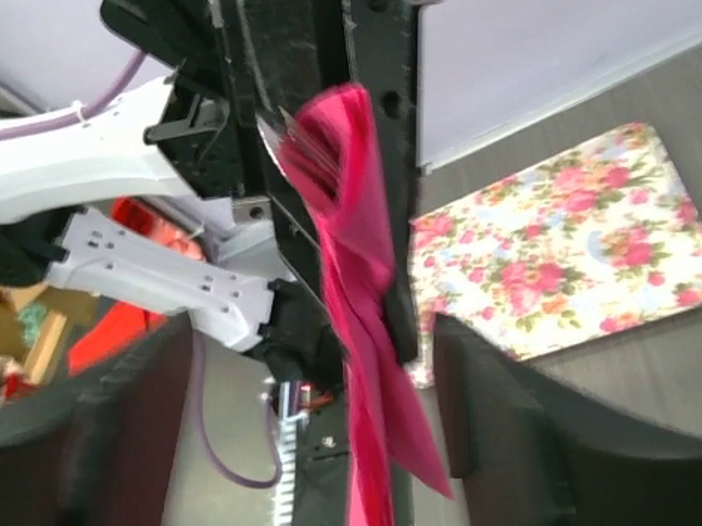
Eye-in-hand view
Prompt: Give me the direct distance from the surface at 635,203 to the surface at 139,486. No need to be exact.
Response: Roughly 22 in.

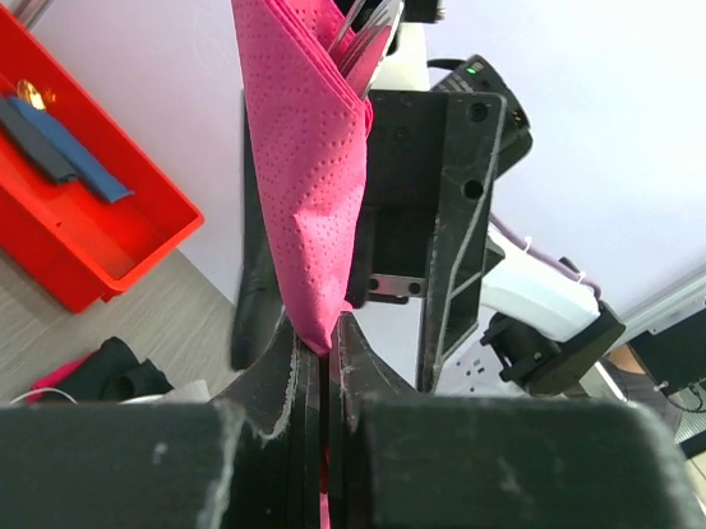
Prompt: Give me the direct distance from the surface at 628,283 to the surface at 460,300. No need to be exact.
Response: Roughly 30 in.

